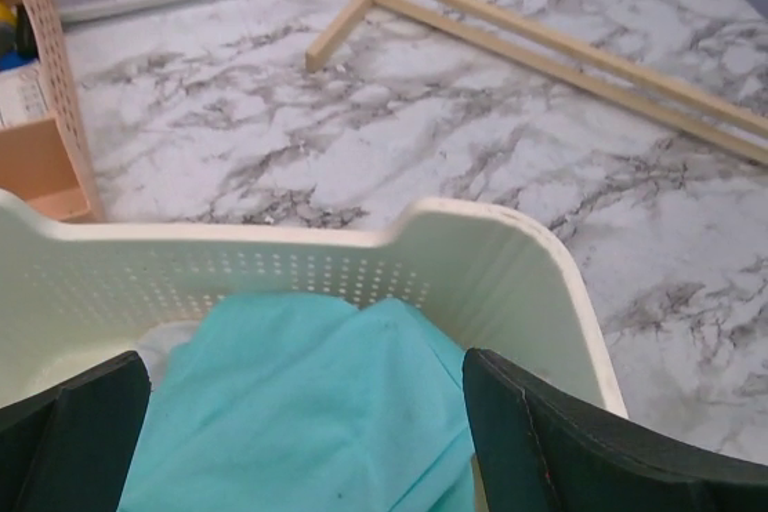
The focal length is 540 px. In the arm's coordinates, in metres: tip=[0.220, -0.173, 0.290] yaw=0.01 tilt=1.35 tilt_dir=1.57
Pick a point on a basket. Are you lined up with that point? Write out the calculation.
Basket: at (8, 300)
Where the gripper would land if lowered vertically: (312, 455)
Error right in the picture: about -0.191 m
Error up in the picture: about 0.102 m
Picture right, in the arm's axes = (cos(yaw), sin(yaw)) = (cos(0.01), sin(0.01)) = (1.000, 0.010)
Picture up, in the arm's axes = (-sin(yaw), cos(yaw)) = (-0.010, 1.000)
Move = error right * picture right + error up * picture up = -0.191 * (1.000, 0.010) + 0.102 * (-0.010, 1.000) = (-0.192, 0.100) m
Goal = tip + move = (0.220, -0.173) + (-0.192, 0.100) = (0.028, -0.073) m
Length of the move = sqrt((-0.192)^2 + 0.100^2) = 0.216 m
Lined up (within 0.02 m)? 0.216 >= 0.02, so no
